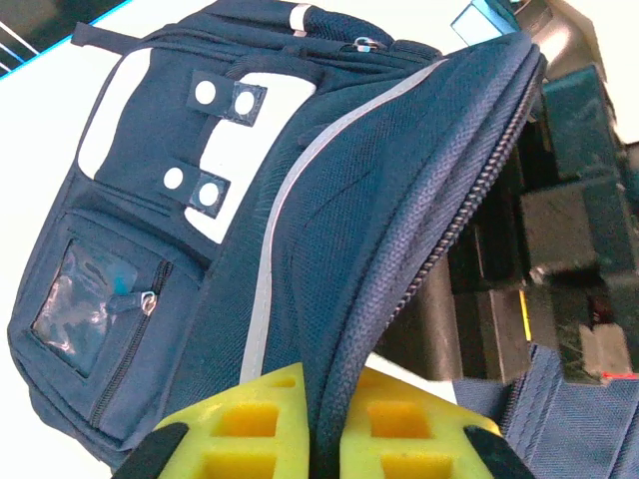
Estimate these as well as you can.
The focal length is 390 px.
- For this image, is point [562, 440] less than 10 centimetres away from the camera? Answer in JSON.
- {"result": false}
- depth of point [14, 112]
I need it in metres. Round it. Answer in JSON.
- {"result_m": 0.40}
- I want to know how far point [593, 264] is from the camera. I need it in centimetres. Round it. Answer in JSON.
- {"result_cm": 7}
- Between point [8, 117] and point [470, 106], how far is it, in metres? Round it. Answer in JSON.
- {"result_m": 0.50}
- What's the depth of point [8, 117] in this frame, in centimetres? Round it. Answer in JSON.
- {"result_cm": 40}
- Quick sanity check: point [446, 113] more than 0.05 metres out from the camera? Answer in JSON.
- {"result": true}
